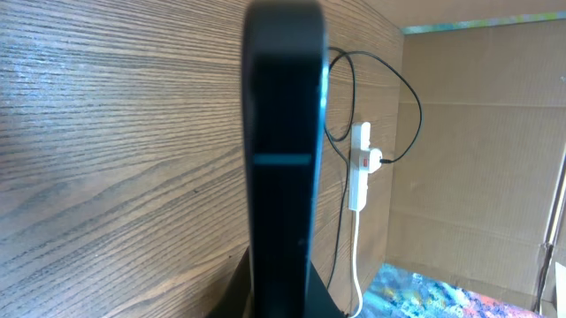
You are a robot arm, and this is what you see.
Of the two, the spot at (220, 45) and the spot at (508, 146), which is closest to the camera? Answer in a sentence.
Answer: It looks like the spot at (220, 45) is nearer.
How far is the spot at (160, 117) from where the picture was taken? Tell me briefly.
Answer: Estimated at 258 mm.
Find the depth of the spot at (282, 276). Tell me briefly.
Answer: 62 mm.
